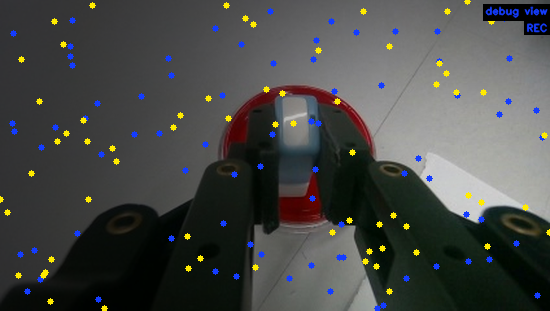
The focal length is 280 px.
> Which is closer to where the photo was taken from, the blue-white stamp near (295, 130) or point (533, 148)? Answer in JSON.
{"estimate": "blue-white stamp near (295, 130)"}
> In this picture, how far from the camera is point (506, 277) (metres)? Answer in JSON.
{"estimate_m": 0.048}
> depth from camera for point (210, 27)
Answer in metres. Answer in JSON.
{"estimate_m": 0.196}
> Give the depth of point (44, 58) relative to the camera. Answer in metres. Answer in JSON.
{"estimate_m": 0.182}
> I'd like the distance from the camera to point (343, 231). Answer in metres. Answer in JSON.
{"estimate_m": 0.138}
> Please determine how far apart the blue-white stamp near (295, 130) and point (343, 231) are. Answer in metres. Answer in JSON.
{"estimate_m": 0.064}
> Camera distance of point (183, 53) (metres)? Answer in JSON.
{"estimate_m": 0.185}
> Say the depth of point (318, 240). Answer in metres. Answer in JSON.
{"estimate_m": 0.136}
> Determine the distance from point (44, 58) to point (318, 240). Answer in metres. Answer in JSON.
{"estimate_m": 0.206}
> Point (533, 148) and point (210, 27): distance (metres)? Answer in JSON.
{"estimate_m": 0.213}
